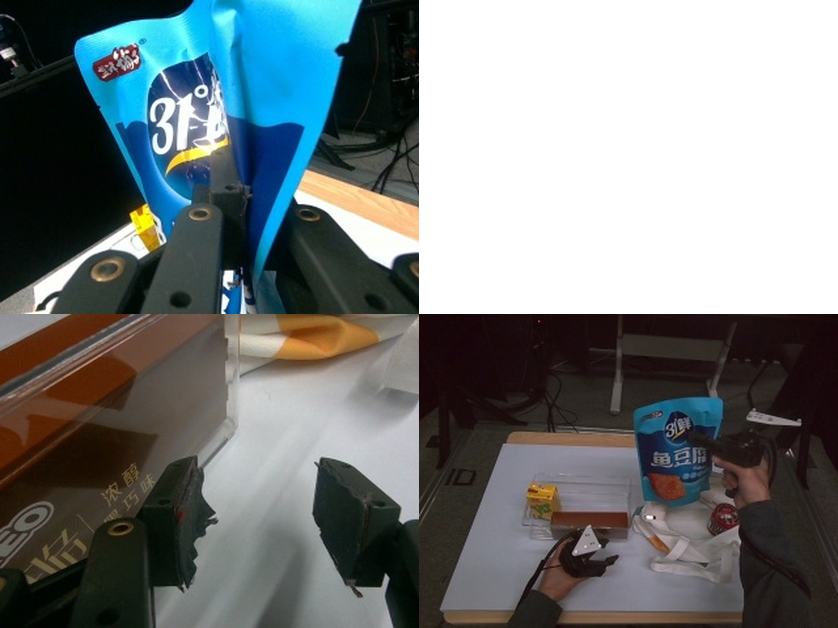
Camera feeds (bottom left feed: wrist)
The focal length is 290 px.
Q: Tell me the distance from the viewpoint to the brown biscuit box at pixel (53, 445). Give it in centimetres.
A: 7.2 centimetres
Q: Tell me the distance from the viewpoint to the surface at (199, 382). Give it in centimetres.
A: 11.2 centimetres
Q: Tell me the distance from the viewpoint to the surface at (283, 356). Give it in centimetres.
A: 16.6 centimetres
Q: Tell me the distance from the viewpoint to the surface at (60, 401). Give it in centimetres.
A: 7.2 centimetres
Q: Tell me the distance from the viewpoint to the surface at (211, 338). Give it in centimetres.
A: 10.6 centimetres
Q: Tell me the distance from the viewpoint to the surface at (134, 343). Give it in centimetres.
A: 8.0 centimetres
